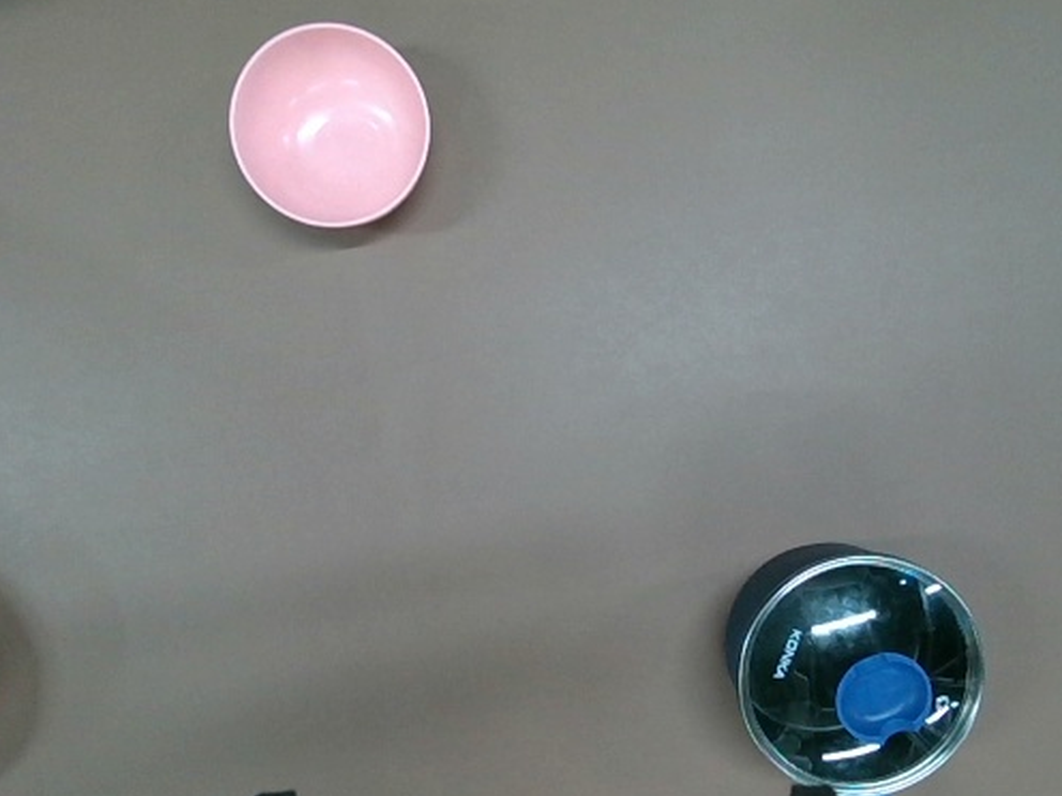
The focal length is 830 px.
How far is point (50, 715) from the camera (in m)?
0.651
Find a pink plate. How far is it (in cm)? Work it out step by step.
Pixel: (328, 103)
Endpoints: (230, 125), (429, 125)
Span in the image = 429 − 230 = 199 px
Real span ≈ 13.8 cm
Distance = focal length × real span ÷ span in the image = 830 × 13.8 ÷ 199 = 57.6 cm
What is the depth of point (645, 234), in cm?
62.6
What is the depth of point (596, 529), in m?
0.643
